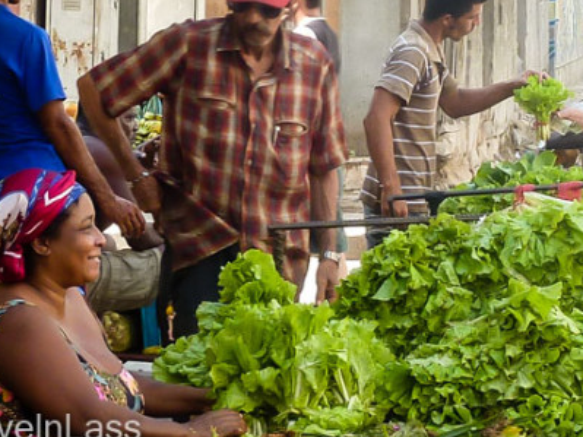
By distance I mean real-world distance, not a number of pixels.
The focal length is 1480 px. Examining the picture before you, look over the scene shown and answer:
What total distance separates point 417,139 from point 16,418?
3.97 metres

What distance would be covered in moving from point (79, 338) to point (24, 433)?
1.25 ft

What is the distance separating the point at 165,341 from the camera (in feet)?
23.5

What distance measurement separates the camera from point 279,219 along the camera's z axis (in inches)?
233

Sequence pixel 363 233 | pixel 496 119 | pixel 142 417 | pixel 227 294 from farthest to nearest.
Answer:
pixel 496 119, pixel 363 233, pixel 227 294, pixel 142 417

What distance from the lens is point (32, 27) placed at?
5838 mm

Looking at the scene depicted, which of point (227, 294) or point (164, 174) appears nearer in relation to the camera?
point (227, 294)

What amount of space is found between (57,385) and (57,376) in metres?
0.02

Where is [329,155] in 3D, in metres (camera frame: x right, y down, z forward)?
(0.16, -0.26, 6.06)

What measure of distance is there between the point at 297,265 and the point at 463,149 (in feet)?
32.6

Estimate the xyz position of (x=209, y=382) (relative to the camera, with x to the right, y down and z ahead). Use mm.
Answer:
(-231, 462, 4208)

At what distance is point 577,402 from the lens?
4.05 m

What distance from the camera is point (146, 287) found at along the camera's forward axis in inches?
282

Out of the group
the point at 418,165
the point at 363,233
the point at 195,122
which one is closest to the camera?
the point at 195,122

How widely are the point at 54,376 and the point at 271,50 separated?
2500 millimetres

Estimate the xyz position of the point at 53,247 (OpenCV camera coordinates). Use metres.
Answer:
(-0.62, 0.08, 3.91)

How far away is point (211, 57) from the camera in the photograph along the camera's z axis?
19.1 ft

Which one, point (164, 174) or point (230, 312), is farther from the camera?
point (164, 174)

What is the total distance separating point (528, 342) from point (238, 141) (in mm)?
2086

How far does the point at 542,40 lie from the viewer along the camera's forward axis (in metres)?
23.9

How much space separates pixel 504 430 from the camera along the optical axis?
3939 mm

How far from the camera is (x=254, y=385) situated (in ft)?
13.1
